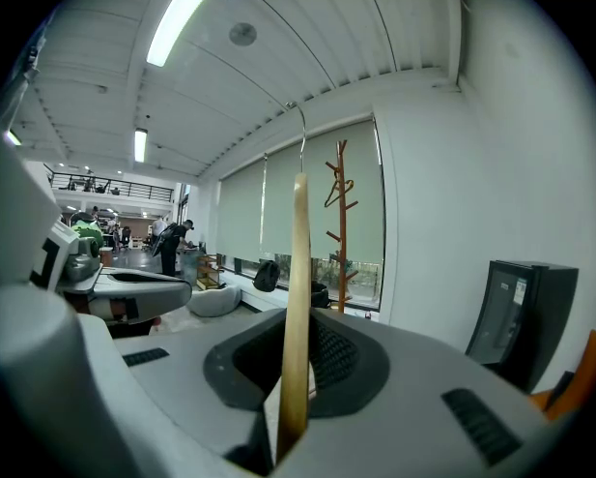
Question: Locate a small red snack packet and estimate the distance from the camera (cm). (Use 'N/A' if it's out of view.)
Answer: N/A

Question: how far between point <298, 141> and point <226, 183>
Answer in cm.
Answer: 210 cm

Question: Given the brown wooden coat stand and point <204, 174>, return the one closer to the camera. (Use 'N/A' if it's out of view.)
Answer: The brown wooden coat stand

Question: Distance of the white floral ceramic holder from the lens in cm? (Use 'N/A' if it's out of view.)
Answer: N/A

